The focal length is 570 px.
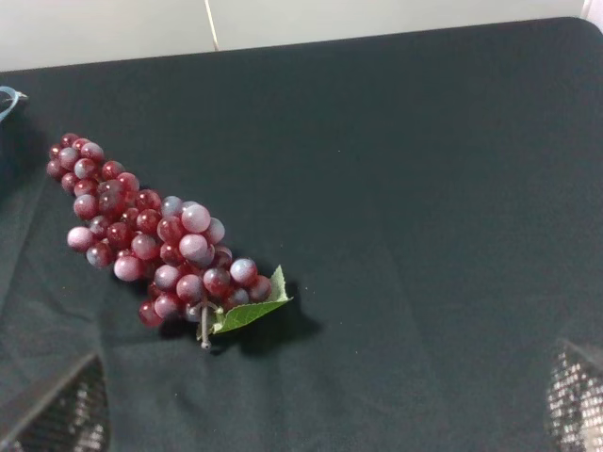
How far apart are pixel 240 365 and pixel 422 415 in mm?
127

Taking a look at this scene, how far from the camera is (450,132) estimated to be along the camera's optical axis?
21.32 inches

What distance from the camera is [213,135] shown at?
0.564m

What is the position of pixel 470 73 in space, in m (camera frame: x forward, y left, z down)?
(0.598, -0.173, -0.158)

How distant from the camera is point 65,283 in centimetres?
45.8

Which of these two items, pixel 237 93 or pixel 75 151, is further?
pixel 237 93

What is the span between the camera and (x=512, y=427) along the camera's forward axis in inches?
14.27

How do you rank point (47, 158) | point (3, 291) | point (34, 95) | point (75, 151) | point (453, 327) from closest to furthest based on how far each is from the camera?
point (453, 327) → point (3, 291) → point (75, 151) → point (47, 158) → point (34, 95)

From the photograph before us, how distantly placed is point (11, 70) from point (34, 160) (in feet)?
0.562

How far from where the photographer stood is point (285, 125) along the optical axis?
0.566 meters

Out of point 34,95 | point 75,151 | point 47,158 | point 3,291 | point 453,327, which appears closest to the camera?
point 453,327

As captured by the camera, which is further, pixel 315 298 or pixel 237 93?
pixel 237 93

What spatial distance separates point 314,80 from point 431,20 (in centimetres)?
15.8

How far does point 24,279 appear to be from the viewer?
18.22 inches

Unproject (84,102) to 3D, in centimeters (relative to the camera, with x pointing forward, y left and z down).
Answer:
(61.1, 23.1, -13.2)

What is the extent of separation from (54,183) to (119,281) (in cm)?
14.1

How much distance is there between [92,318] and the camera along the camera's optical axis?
0.435 metres

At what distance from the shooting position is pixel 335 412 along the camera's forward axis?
0.376 m

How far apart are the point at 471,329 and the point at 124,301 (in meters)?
0.259

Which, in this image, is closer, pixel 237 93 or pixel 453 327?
pixel 453 327

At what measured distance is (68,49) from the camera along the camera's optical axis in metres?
0.652

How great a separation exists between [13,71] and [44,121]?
0.371 feet

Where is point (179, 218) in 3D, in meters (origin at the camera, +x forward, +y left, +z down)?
(0.398, 0.086, -0.005)
